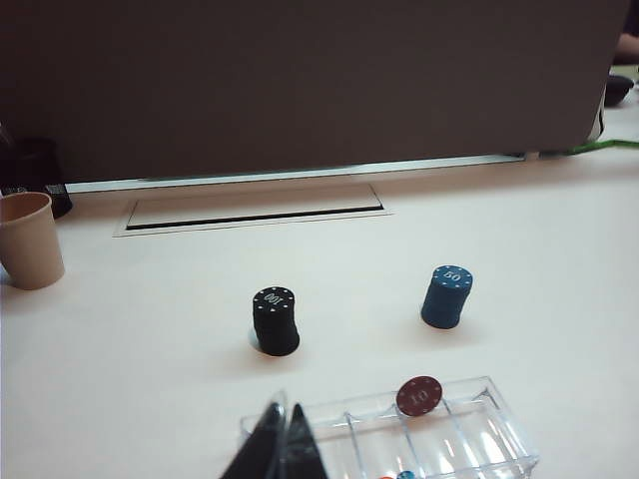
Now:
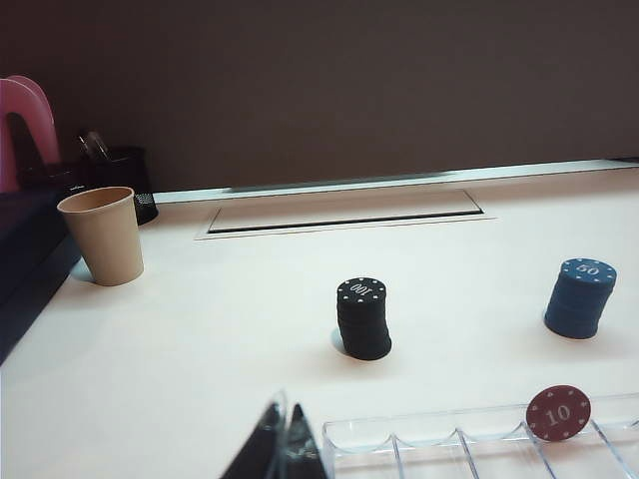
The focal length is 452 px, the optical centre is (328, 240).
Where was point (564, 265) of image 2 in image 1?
[435, 272]
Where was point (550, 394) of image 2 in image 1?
[413, 383]
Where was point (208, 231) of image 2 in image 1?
[126, 226]
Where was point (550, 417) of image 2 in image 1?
[413, 399]
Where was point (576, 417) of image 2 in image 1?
[432, 398]
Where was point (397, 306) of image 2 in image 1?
[305, 305]
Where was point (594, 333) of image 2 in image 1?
[456, 324]
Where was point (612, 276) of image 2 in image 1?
[469, 282]
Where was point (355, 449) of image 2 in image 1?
hidden
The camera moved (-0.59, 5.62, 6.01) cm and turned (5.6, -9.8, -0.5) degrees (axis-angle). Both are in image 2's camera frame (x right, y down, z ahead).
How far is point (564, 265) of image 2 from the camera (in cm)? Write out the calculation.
In image 1: (435, 272)
Lens distortion: small
With the camera's turn undone = (435, 272) rotated by (-5.6, 9.8, 0.5) degrees = (522, 322)
Disparity in y = 322 - 265 = 57 px
Pixels from centre = 322 - 240 = 82 px
Depth = (focal length · move down - pixels from centre · move ahead) / disparity = (452 · 5.62 - 82 · 6.01) / 57 = (2540.24 - 492.82) / 57 = 2047.42 / 57 = 35.9 cm
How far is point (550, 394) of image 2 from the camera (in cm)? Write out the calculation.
In image 1: (413, 383)
Lens distortion: small
With the camera's turn undone = (413, 383) rotated by (-5.6, 9.8, 0.5) degrees = (500, 443)
Disparity in x = 500 - 550 = -50 px
Pixels from centre = 500 - 328 = 172 px
Depth = (focal length · move right - pixels from centre · move ahead) / disparity = (452 · (-0.59) - 172 · 6.01) / (-50) = (-266.68 - 1033.72) / (-50) = -1300.4 / (-50) = 26.0 cm
